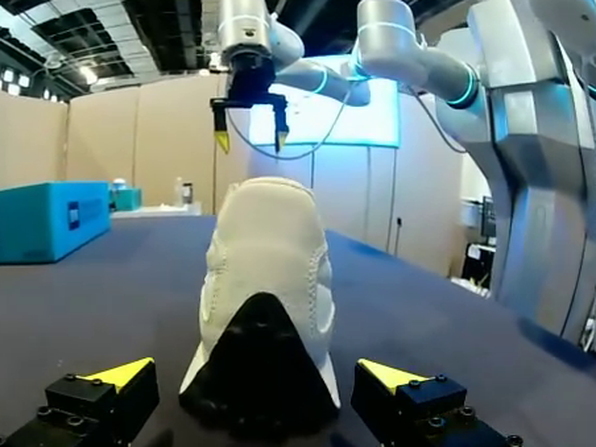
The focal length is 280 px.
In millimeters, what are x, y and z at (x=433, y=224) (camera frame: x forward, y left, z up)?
(2647, -1400, 22)

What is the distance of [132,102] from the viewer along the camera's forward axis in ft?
6.800

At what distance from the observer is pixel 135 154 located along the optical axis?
2144 millimetres

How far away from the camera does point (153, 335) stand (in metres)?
0.192

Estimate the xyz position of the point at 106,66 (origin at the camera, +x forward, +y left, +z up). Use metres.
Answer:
(4.166, 3.802, 3.524)

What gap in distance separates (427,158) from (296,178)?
1.378 m

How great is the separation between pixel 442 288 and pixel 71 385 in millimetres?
435

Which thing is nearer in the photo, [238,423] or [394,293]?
[238,423]

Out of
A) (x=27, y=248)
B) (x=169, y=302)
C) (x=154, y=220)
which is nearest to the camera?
(x=169, y=302)

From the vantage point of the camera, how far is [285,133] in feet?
1.562

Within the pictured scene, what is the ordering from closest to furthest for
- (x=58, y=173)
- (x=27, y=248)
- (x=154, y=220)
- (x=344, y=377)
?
(x=344, y=377) → (x=27, y=248) → (x=154, y=220) → (x=58, y=173)

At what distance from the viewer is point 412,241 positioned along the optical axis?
2.643 meters

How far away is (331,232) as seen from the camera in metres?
0.797

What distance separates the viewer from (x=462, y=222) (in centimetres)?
267.4

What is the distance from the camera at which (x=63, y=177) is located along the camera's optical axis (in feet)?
6.738

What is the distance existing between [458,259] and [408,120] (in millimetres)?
1550

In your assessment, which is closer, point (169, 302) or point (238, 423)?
point (238, 423)

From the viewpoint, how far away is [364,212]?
2454 mm

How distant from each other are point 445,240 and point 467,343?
2852mm

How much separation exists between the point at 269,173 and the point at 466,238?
2178 mm

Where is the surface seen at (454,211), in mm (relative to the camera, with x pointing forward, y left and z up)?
(2658, -1680, 172)

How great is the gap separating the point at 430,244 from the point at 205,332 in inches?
115.47

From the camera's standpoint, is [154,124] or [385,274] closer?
[385,274]
